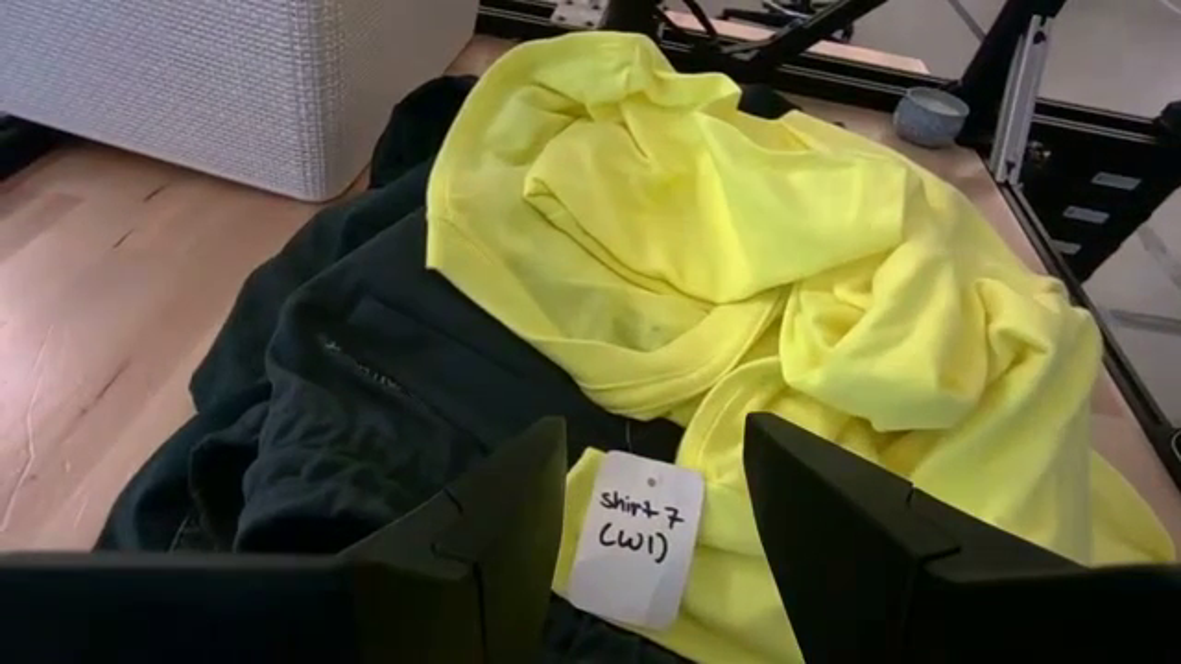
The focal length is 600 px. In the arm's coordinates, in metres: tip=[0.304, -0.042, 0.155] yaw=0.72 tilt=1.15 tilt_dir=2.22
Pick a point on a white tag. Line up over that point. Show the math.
White tag: at (633, 541)
Going straight down, the gripper lands at: (587, 629)
Offset right in the image ≈ 0.013 m
Offset up in the image ≈ 0.024 m
Image right, in the arm's axes = (cos(yaw), sin(yaw)) = (cos(0.72), sin(0.72)) = (0.752, 0.659)
Image up, in the arm's axes = (-sin(yaw), cos(yaw)) = (-0.659, 0.752)
Move = offset right * image right + offset up * image up = 0.013 * (0.752, 0.659) + 0.024 * (-0.659, 0.752) = (-0.006, 0.027) m
Target = tip + move = (0.304, -0.042) + (-0.006, 0.027) = (0.298, -0.015) m
Length of the move = sqrt((-0.006)^2 + 0.027^2) = 0.028 m
Lined up already (within 0.02 m)? 0.028 >= 0.02, so no
